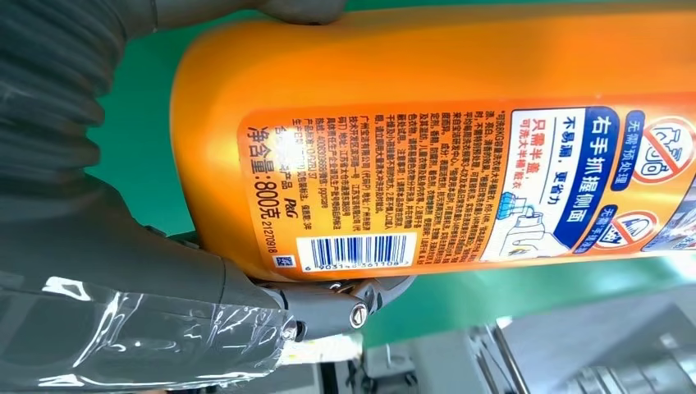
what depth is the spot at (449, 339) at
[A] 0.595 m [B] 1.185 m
B
